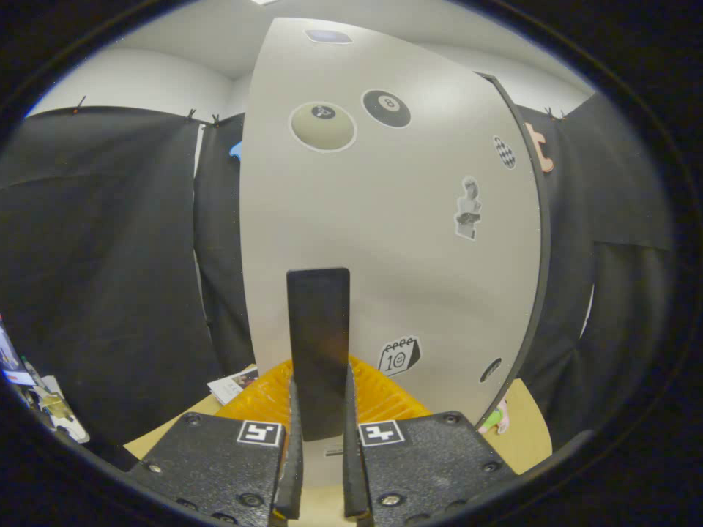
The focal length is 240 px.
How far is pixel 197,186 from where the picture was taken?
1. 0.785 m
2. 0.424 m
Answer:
1
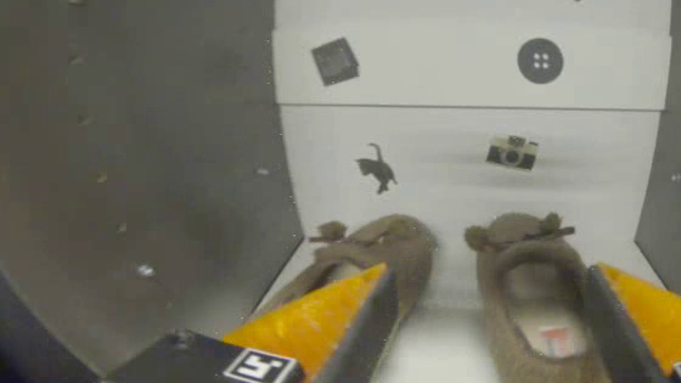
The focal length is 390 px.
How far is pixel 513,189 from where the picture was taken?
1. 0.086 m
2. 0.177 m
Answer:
2
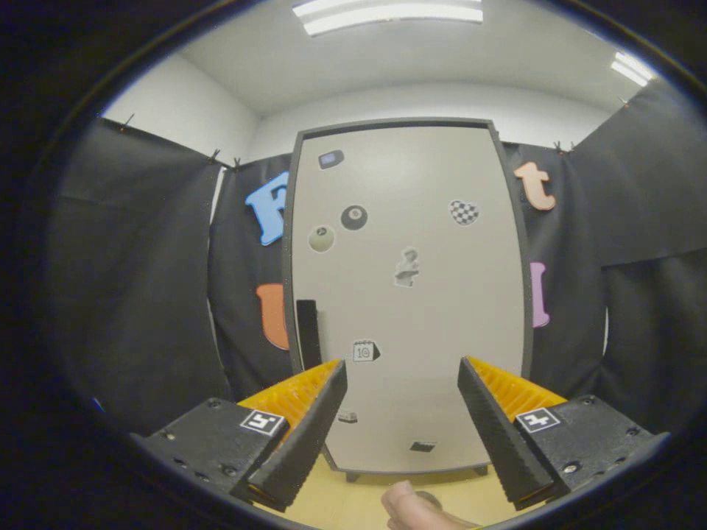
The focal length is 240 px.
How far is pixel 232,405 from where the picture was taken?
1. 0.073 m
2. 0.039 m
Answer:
1
